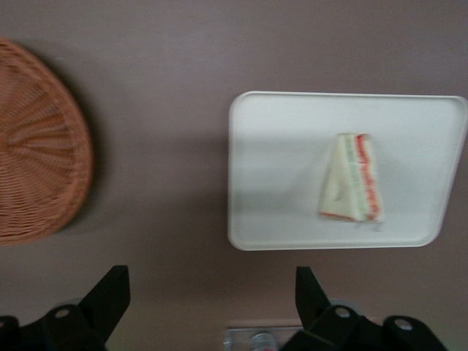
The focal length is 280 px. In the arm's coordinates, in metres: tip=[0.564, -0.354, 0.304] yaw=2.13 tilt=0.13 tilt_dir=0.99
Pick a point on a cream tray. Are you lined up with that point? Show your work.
Cream tray: pixel (270, 161)
Going straight down, the gripper lands at: (217, 160)
Offset right in the image ~ 0.086 m
Offset up in the image ~ -0.006 m
Image right, in the arm's axes = (cos(yaw), sin(yaw)) = (cos(2.13), sin(2.13)) = (-0.531, 0.848)
Image up, in the arm's axes = (-sin(yaw), cos(yaw)) = (-0.848, -0.531)
Move = offset right * image right + offset up * image up = 0.086 * (-0.531, 0.848) + (-0.006) * (-0.848, -0.531) = (-0.041, 0.076) m
New position = tip + move = (0.564, -0.354) + (-0.041, 0.076) = (0.523, -0.278) m
Length of the move = sqrt((-0.041)**2 + 0.076**2) = 0.086 m
Lined up (within 0.02 m)? 0.086 >= 0.02, so no
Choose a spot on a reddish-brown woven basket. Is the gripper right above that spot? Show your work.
Reddish-brown woven basket: pixel (36, 140)
Going straight down, the gripper lands at: (217, 160)
Offset right in the image ~ -0.262 m
Offset up in the image ~ 0.041 m
Image right, in the arm's axes = (cos(yaw), sin(yaw)) = (cos(2.13), sin(2.13)) = (-0.531, 0.848)
Image up, in the arm's axes = (-sin(yaw), cos(yaw)) = (-0.848, -0.531)
Move = offset right * image right + offset up * image up = -0.262 * (-0.531, 0.848) + 0.041 * (-0.848, -0.531) = (0.104, -0.244) m
New position = tip + move = (0.564, -0.354) + (0.104, -0.244) = (0.668, -0.598) m
Length of the move = sqrt(0.104**2 + (-0.244)**2) = 0.265 m
Lined up (within 0.02 m)? 0.265 >= 0.02, so no
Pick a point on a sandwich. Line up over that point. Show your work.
Sandwich: pixel (351, 179)
Going straight down, the gripper lands at: (217, 160)
Offset right in the image ~ 0.208 m
Offset up in the image ~ -0.030 m
Image right, in the arm's axes = (cos(yaw), sin(yaw)) = (cos(2.13), sin(2.13)) = (-0.531, 0.848)
Image up, in the arm's axes = (-sin(yaw), cos(yaw)) = (-0.848, -0.531)
Move = offset right * image right + offset up * image up = 0.208 * (-0.531, 0.848) + (-0.030) * (-0.848, -0.531) = (-0.085, 0.192) m
New position = tip + move = (0.564, -0.354) + (-0.085, 0.192) = (0.479, -0.162) m
Length of the move = sqrt((-0.085)**2 + 0.192**2) = 0.210 m
Lined up before the move (within 0.02 m)? 0.210 >= 0.02, so no
